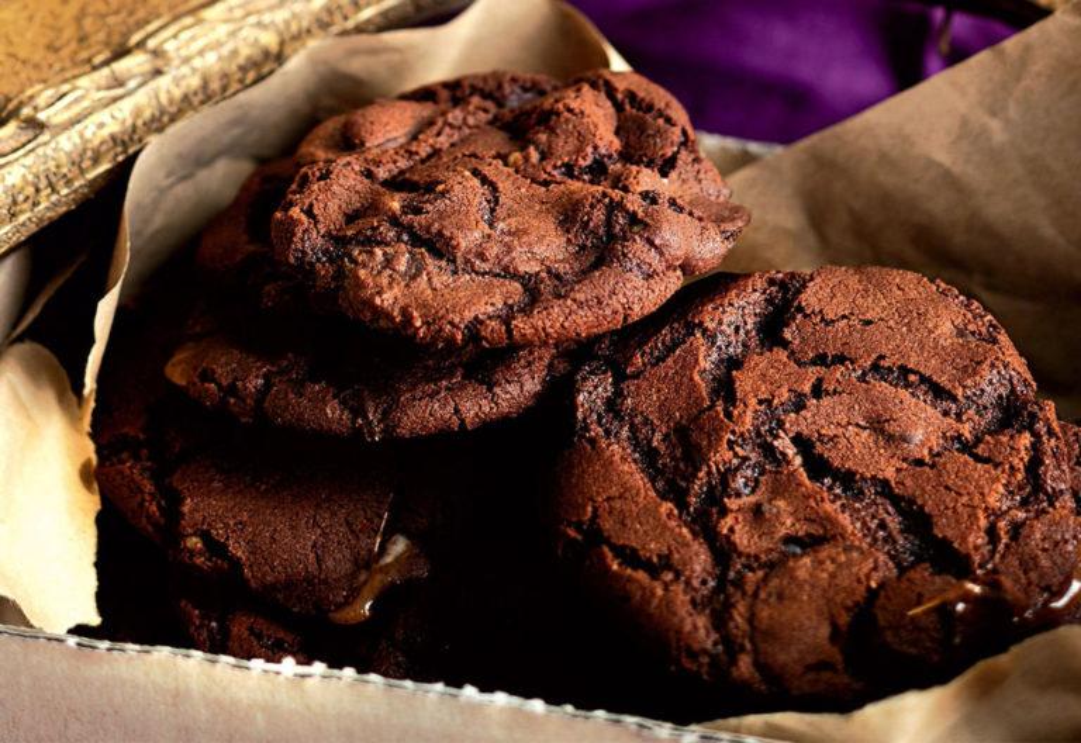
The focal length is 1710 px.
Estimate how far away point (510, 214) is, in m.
0.300
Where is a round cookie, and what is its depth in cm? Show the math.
Position in the image: (508, 214)
Endpoints: (272, 235), (728, 193)
Span in the image = √((728 − 272)² + (235 − 193)²) = 458 px
Real span ≈ 8.0 cm
Distance from the camera = focal length × real span / span in the image = 1710 × 8.0 / 458 = 29.9 cm
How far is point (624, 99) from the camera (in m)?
0.334
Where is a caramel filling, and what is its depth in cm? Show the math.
Position in the image: (382, 579)
Endpoints: (338, 624), (415, 546)
Span in the image = √((415 − 338)² + (624 − 546)²) = 110 px
Real span ≈ 2.0 cm
Distance from the camera = focal length × real span / span in the image = 1710 × 2.0 / 110 = 31.1 cm
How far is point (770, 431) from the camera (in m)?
0.295
